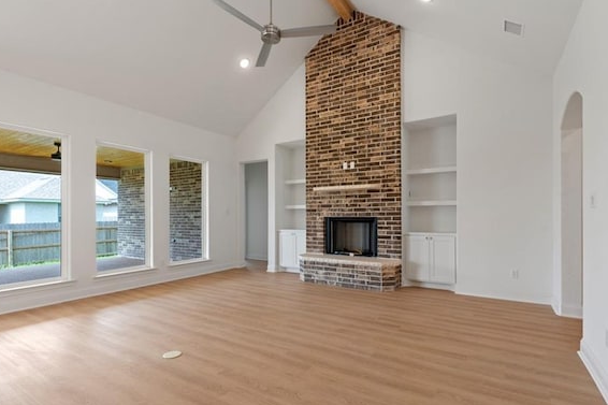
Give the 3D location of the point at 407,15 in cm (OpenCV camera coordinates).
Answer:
(144, -259, 480)

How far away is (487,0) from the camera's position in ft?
11.1

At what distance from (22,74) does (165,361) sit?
4.04 metres

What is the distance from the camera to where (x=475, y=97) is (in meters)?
4.79

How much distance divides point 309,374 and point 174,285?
3.93 meters

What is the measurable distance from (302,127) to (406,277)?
131 inches

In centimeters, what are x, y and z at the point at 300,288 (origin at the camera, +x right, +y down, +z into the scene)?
(-5, 134, 531)

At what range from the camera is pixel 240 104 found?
6.71 meters

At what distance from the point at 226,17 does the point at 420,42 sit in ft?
9.53

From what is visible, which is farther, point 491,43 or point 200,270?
point 200,270

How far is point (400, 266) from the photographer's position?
17.3ft

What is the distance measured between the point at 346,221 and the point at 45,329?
14.2ft

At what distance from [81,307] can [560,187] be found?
592cm

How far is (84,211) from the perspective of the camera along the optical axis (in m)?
4.95

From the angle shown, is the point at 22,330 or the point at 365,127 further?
the point at 365,127

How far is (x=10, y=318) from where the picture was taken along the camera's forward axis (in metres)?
3.94

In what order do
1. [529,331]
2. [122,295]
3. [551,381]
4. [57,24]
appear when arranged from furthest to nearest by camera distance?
1. [122,295]
2. [57,24]
3. [529,331]
4. [551,381]

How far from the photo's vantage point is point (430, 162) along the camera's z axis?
563cm

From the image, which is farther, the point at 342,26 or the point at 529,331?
the point at 342,26

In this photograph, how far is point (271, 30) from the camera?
365cm

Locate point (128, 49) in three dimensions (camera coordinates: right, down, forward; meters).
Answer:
(-2.32, -2.02, 4.66)

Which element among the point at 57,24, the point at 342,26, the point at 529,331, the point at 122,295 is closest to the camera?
the point at 529,331

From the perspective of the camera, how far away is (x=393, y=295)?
188 inches
